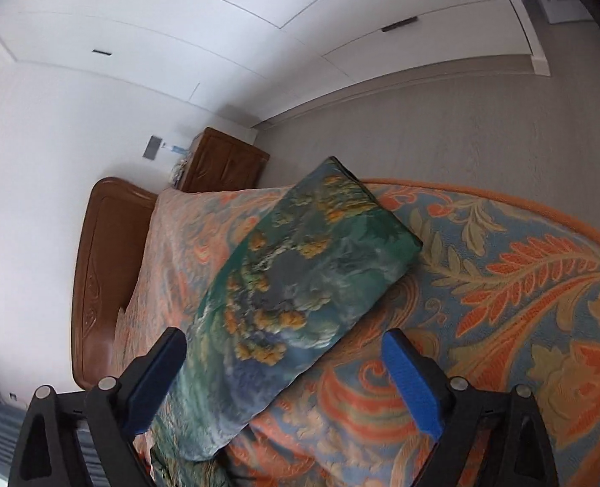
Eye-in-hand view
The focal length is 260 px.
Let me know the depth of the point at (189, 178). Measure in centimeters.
137.6 cm

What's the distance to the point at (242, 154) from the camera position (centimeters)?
151.3 cm

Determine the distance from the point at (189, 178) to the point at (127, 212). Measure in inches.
20.5 in

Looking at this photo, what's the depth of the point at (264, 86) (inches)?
48.4 in

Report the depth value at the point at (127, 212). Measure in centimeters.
141.8 cm

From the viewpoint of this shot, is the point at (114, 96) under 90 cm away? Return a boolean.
false

